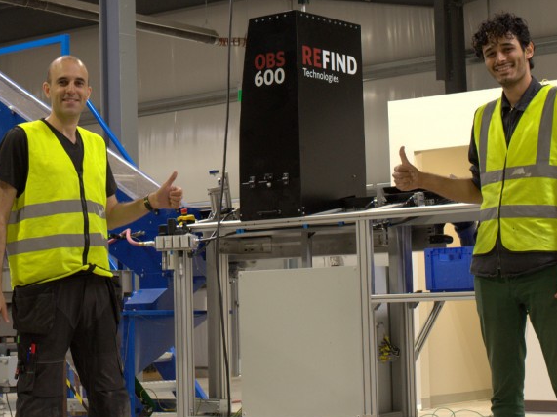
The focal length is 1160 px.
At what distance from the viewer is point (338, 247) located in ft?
20.2

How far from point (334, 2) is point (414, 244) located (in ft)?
33.6

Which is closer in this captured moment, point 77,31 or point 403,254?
point 403,254

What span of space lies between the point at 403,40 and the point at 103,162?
11.4m

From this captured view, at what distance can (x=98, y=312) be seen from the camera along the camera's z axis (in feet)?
14.1

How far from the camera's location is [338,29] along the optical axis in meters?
6.30

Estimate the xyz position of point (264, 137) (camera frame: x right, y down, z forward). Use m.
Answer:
(-0.07, -0.37, 6.03)

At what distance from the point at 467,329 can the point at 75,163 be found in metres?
6.48

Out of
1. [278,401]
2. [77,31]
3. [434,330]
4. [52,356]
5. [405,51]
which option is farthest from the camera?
[77,31]

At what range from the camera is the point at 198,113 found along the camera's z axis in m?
17.6

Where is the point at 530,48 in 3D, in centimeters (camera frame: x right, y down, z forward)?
(92, -59, 426)

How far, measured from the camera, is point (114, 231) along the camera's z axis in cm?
699

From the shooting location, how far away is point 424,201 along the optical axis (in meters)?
5.73

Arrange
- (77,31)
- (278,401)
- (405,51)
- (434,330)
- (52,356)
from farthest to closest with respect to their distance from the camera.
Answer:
(77,31) > (405,51) > (434,330) > (278,401) > (52,356)

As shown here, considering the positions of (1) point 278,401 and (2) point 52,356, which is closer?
(2) point 52,356

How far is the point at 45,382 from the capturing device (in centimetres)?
416

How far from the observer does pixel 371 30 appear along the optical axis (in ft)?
52.0

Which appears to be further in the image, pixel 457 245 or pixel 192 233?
pixel 457 245

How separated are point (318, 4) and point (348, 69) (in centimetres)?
1016

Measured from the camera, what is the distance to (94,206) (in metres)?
4.40

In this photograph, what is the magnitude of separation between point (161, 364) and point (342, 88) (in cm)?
250

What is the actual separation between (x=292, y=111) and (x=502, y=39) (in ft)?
6.23

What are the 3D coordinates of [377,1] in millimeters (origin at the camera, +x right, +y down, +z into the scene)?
(1336, -2784, 15615)
